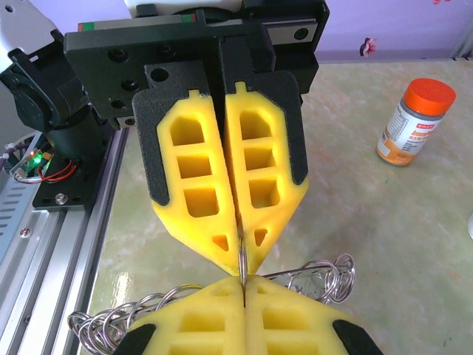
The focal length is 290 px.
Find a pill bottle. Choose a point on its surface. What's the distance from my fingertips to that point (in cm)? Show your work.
Where the fingertips would meet: pixel (243, 290), depth: about 9.3 cm
Pill bottle: pixel (426, 101), depth: about 32.4 cm
Forward = object depth - fingertip depth = 32.4 - 9.3 = 23.1 cm
Right of the fingertips: about 21.2 cm
Down from the fingertips: about -12.3 cm
Distance = sqrt(forward^2 + right^2 + down^2) = sqrt(23.1^2 + 21.2^2 + (-12.3)^2) = 33.7 cm
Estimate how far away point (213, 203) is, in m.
0.10
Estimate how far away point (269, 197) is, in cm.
10.6
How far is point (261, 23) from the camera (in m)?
0.11
